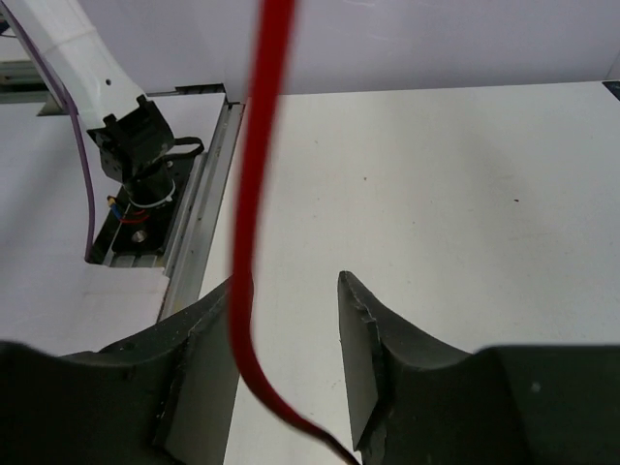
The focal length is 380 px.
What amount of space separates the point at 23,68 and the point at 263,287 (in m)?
0.806

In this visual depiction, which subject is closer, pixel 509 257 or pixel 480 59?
pixel 509 257

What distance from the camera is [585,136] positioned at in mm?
590

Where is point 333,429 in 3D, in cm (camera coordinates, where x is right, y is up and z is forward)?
(2.1, -17.3, 34.1)

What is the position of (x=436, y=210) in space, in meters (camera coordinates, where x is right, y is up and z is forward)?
(0.170, 0.037, 0.509)

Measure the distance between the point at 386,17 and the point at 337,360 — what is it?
0.584m

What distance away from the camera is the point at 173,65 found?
72.3cm

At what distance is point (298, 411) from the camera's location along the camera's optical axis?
35.3 cm

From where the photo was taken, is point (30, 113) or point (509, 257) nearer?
point (509, 257)

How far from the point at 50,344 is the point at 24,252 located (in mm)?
172

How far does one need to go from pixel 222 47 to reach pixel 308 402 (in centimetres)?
63.1

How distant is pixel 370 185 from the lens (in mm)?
552

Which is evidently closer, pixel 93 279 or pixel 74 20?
pixel 74 20

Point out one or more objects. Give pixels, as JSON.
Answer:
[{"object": "cable", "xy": [258, 145]}]

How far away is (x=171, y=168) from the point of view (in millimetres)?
602

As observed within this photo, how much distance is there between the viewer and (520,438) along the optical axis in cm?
3.3

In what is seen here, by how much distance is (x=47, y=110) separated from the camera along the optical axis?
0.766 meters

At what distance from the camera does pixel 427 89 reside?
2.349 ft
